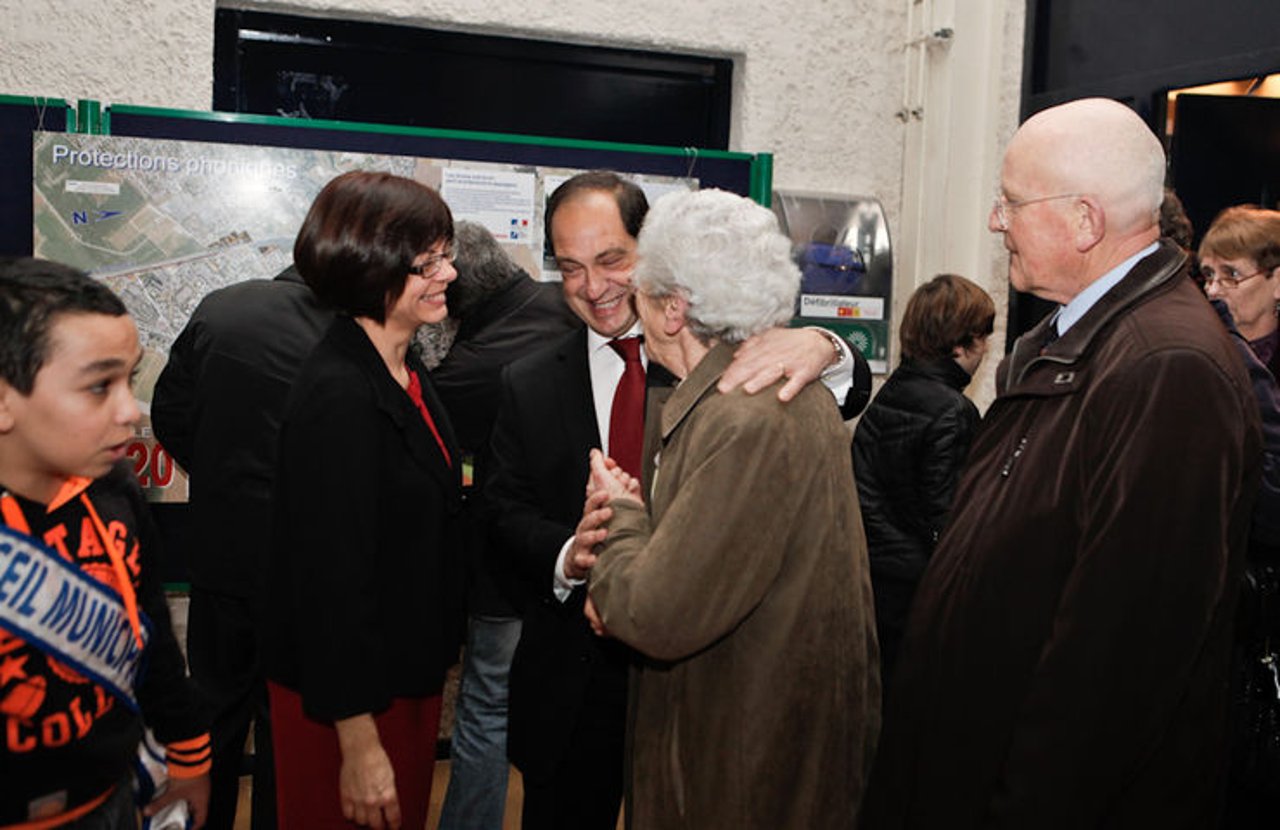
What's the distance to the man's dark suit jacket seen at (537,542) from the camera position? 253cm, roughly.
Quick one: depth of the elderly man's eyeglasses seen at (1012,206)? 226cm or so.
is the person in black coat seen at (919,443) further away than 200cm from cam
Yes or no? Yes.
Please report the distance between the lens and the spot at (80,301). Approximately 195cm.
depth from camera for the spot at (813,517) Roughly 217cm from the viewpoint.
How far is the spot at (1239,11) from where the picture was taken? The camera is 398cm from the spot at (1239,11).
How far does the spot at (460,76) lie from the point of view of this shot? Looks like 452cm.
